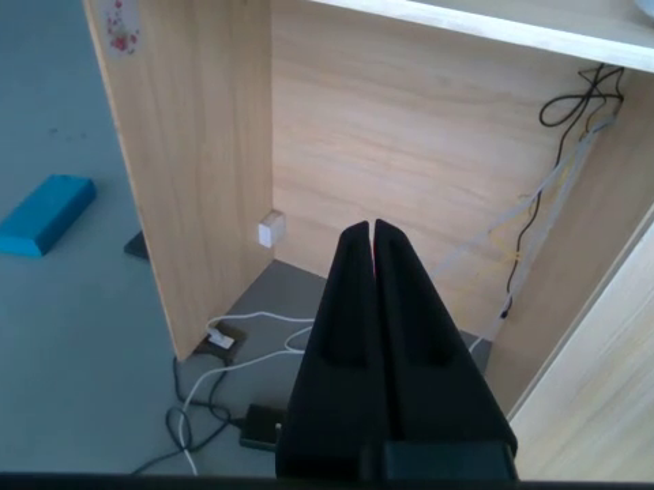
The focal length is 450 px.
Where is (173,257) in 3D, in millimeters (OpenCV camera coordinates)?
(-335, 29, 1002)

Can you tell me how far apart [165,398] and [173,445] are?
125mm

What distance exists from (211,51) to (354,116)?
35.1 cm

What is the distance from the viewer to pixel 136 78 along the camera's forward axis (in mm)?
742

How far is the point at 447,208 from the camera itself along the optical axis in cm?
111.0

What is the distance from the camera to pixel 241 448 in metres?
1.050

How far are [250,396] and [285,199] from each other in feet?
1.800

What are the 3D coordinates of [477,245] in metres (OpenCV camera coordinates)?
(0.389, 0.003, 1.139)

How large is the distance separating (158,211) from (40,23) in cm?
237.5

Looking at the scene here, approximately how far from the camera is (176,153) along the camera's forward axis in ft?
2.920

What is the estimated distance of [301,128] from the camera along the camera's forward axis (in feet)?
3.750

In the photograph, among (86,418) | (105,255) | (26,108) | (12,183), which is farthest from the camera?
(26,108)

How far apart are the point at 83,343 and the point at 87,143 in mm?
954

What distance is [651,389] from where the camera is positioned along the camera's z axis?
0.583 metres

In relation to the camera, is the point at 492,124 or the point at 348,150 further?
the point at 348,150

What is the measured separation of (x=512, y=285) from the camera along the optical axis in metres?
1.162

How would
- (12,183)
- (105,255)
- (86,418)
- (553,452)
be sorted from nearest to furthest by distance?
(553,452) < (86,418) < (105,255) < (12,183)

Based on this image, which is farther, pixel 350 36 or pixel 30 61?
pixel 30 61

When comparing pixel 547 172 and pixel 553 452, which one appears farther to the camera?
pixel 547 172

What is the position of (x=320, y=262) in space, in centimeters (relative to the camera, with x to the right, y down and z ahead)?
(-1.4, 5.5, 140.7)

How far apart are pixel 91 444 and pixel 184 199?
0.610m

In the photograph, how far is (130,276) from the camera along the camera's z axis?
1379 millimetres

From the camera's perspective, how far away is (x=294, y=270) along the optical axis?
4.706ft
